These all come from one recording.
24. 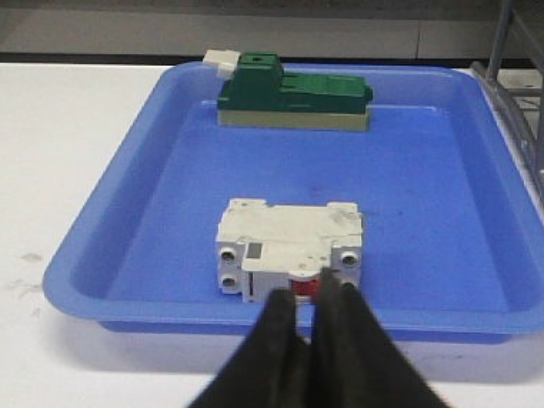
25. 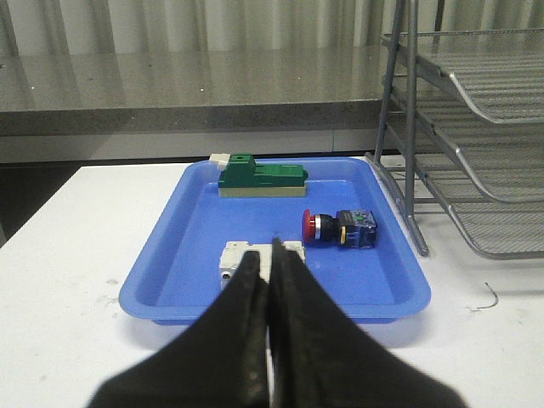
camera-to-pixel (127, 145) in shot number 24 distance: 18.8 inches
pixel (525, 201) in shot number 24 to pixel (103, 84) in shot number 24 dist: 15.6 inches
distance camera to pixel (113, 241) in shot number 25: 19.1 inches
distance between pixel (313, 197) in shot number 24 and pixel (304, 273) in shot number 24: 5.2 inches
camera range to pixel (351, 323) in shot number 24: 4.1 inches
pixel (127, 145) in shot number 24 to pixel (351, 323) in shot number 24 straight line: 15.5 inches
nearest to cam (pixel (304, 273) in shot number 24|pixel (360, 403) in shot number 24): pixel (360, 403) in shot number 24
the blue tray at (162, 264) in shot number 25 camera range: 16.3 inches
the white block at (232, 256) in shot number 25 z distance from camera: 15.0 inches
